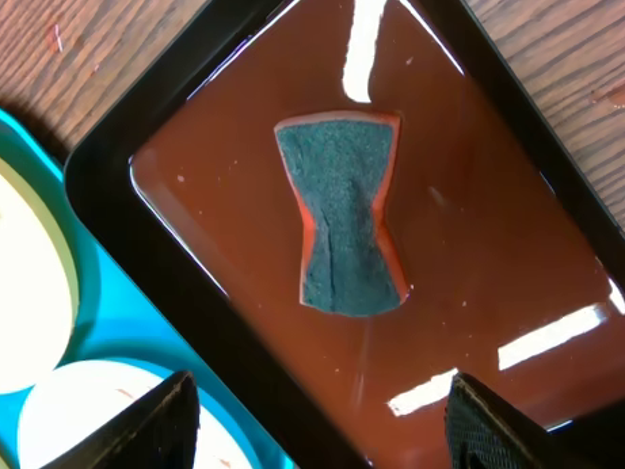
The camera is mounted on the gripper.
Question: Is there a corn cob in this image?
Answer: no

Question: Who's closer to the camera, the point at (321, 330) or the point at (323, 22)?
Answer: The point at (323, 22) is nearer the lens.

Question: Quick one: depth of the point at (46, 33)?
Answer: That's 23.1 cm.

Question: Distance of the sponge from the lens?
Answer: Around 19.0 cm.

